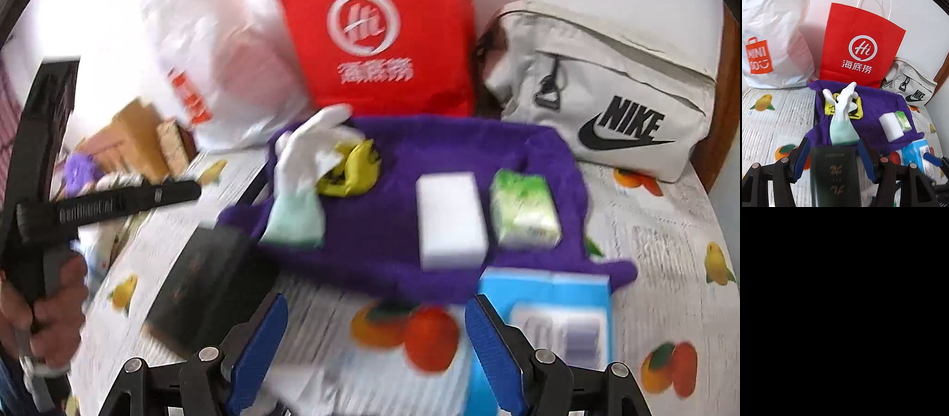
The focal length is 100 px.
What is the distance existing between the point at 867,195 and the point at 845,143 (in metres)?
0.14

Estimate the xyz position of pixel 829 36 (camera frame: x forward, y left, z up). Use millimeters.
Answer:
(245, 38, 186)

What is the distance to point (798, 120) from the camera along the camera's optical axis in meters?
0.24

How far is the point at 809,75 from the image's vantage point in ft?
1.03

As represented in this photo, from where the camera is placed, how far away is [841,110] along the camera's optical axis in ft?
0.74

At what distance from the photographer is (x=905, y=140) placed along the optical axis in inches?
10.88

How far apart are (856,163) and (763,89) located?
13.44 inches

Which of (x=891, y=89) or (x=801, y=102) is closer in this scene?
(x=801, y=102)

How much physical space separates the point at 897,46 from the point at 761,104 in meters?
0.44

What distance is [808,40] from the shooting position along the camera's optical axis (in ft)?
1.07

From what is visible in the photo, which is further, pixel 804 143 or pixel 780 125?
pixel 780 125

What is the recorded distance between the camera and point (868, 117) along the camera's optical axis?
0.30 meters

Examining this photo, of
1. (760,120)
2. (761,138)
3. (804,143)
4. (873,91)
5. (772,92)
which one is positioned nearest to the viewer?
(804,143)

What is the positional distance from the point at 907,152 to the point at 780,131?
34.3 cm

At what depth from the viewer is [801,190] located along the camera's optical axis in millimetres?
135

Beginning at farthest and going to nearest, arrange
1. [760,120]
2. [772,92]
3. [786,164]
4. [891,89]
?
[891,89] → [772,92] → [760,120] → [786,164]

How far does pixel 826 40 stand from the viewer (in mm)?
253

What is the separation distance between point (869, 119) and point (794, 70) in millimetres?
252

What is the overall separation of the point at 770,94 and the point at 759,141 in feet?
0.50

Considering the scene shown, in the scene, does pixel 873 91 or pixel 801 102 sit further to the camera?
pixel 873 91

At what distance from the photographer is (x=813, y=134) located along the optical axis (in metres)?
0.19

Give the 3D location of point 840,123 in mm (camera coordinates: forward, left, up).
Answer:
(229, 12, -43)

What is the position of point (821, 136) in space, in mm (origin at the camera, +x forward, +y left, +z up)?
(216, 52, -71)
